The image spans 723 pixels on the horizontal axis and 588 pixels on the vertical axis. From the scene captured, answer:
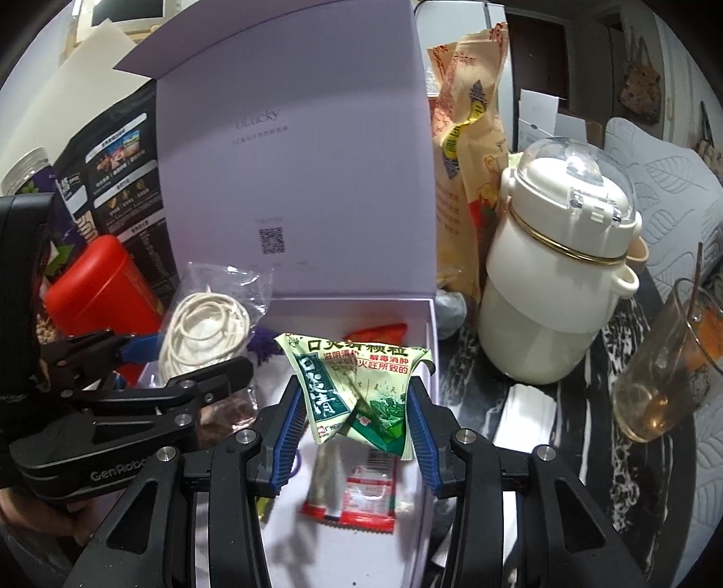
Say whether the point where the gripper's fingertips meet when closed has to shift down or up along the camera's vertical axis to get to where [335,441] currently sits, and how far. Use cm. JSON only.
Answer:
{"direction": "down", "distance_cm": 5.1}

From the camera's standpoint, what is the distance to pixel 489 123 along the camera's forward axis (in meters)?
0.115

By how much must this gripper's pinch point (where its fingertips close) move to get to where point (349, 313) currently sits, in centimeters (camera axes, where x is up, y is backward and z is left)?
(3.3, -7.4, 0.5)

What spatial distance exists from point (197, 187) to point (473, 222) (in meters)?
0.203

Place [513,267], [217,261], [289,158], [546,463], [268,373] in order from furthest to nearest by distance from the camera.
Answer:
[268,373], [217,261], [289,158], [513,267], [546,463]

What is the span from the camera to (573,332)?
121mm

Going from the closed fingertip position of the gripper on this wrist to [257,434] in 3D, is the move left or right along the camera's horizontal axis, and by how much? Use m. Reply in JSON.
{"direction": "left", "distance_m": 0.030}

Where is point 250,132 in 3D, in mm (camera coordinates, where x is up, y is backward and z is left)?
(121, -154, 72)

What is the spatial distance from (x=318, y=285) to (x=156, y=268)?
7.26 inches

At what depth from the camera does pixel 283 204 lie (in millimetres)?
173

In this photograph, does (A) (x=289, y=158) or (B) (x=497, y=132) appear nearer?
(B) (x=497, y=132)

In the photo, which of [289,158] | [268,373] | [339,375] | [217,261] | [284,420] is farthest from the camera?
[268,373]

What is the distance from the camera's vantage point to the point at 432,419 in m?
0.084

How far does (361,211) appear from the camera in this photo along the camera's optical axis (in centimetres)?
16.6

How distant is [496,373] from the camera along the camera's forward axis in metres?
0.193

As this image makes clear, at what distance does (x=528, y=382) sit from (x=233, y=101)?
0.296m

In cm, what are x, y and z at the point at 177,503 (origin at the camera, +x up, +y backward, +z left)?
(-4.9, -4.7, 4.5)

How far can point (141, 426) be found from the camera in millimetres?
72

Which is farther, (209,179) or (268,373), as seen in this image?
(268,373)

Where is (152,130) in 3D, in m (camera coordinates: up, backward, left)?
(0.161, -0.162, 0.184)

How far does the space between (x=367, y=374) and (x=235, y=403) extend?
8.4cm

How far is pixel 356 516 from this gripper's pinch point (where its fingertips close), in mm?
88

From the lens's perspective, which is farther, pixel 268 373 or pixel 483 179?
pixel 268 373

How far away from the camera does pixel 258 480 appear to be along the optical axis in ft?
0.199

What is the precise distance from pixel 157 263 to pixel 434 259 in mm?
260

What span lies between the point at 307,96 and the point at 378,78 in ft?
0.151

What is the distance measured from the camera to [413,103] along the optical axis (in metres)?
0.129
